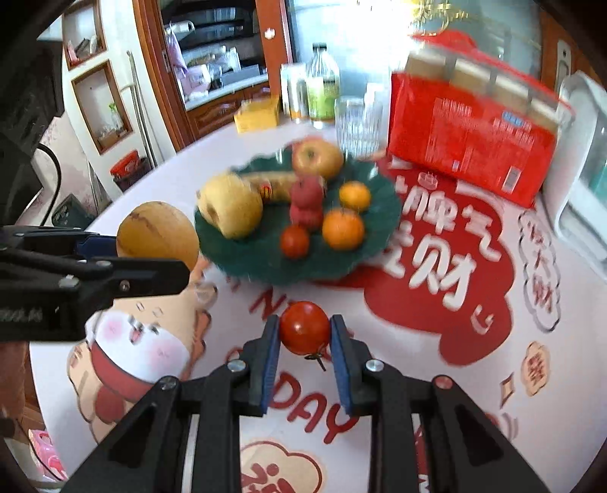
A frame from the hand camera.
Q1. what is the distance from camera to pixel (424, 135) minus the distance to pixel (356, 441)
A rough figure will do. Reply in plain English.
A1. Approximately 0.15 m.

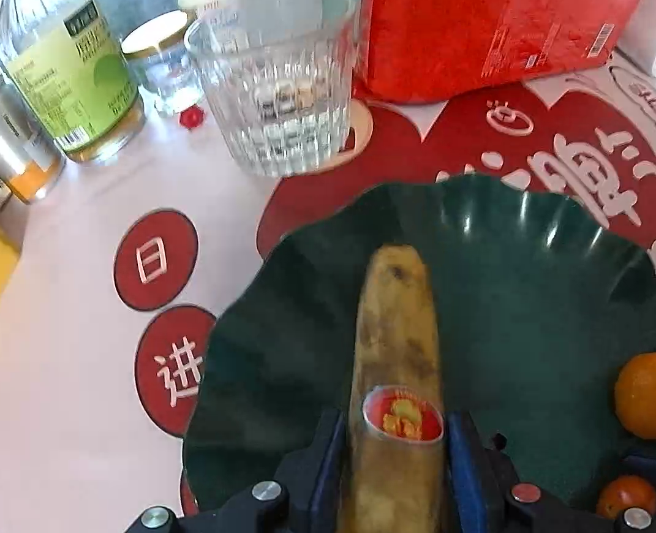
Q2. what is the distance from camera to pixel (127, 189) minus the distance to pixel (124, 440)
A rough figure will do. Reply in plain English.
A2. Approximately 0.07 m.

